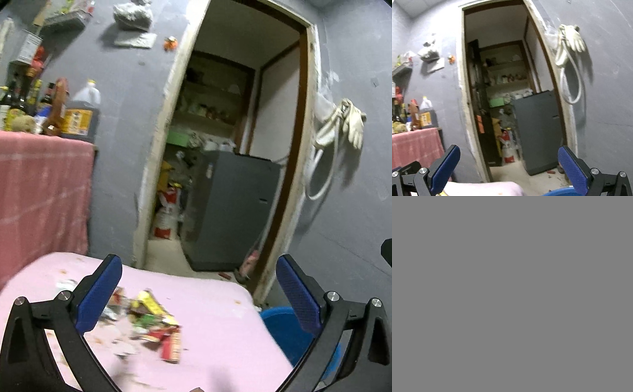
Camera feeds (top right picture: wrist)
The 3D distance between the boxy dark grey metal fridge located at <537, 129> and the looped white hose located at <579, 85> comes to twenty-four inches.
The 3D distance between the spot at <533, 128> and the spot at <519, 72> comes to fifty-one inches.
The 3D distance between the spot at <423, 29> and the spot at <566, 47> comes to fifty-six inches.
